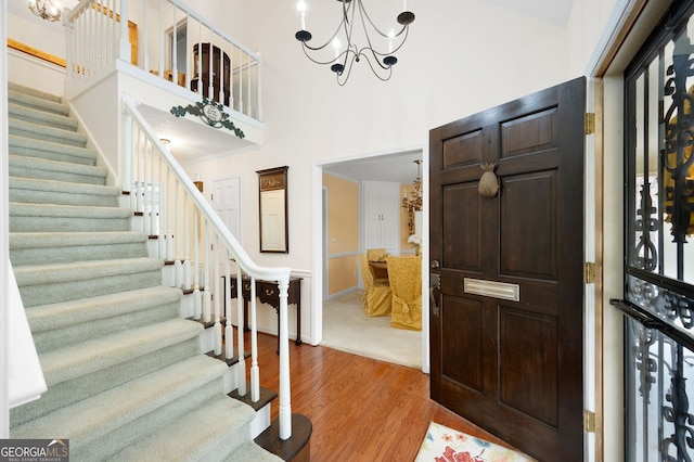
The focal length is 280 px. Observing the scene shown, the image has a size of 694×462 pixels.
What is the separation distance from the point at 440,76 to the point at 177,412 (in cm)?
302

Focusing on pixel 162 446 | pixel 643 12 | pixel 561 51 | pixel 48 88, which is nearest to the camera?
pixel 643 12

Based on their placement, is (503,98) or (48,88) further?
(48,88)

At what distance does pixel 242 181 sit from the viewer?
3.82 m

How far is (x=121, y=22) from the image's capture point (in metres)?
2.39

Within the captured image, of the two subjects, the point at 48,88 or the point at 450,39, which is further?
the point at 48,88

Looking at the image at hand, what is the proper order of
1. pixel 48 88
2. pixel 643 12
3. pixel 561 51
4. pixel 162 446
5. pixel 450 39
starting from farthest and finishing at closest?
pixel 48 88
pixel 450 39
pixel 561 51
pixel 162 446
pixel 643 12

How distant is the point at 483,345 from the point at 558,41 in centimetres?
219

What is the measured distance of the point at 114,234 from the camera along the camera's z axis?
6.59 ft

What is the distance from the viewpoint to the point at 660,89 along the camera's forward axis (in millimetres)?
1059

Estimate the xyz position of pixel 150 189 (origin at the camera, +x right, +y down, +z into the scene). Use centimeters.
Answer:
(-165, -35, 236)

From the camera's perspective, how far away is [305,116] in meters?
3.29

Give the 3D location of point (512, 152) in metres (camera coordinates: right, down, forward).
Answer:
(1.00, -0.48, 1.71)

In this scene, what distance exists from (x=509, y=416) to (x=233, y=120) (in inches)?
146

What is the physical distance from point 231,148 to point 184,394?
3133 mm

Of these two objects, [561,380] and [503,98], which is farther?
[503,98]

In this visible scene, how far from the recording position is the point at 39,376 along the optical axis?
1.54ft

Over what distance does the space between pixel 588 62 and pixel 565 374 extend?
63.0 inches

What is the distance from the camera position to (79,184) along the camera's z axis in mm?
2178

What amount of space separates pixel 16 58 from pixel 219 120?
3.14 metres

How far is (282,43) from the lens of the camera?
3.48 metres

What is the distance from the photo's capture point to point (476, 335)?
187 centimetres

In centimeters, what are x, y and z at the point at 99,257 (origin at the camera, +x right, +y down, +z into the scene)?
(-171, 18, 194)
